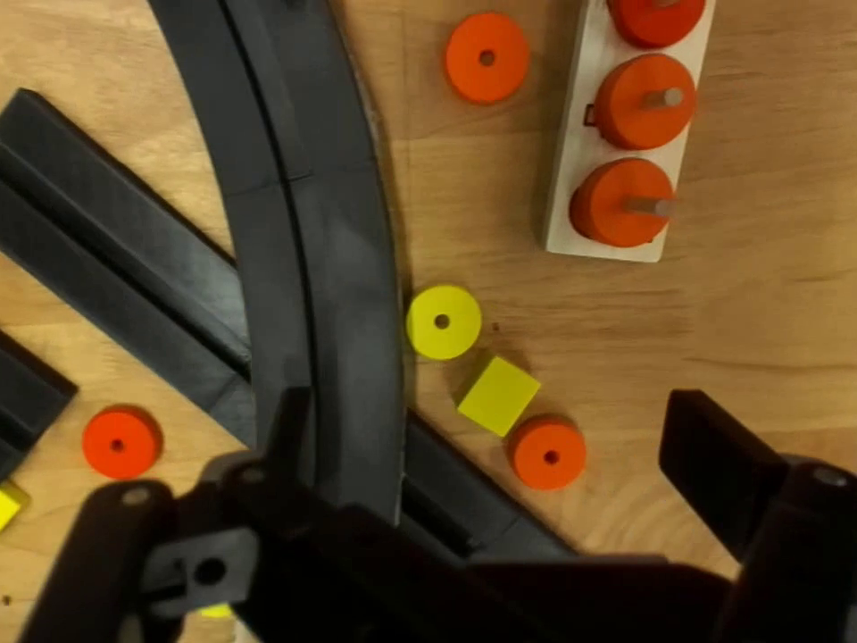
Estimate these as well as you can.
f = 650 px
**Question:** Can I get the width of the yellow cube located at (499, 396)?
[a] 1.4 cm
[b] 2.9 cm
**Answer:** [b] 2.9 cm

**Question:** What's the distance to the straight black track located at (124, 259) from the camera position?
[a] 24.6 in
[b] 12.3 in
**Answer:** [b] 12.3 in

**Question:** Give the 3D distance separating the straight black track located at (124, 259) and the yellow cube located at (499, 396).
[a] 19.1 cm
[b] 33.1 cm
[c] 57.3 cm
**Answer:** [a] 19.1 cm

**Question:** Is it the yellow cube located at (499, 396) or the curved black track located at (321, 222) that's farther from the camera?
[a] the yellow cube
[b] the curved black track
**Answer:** [a] the yellow cube

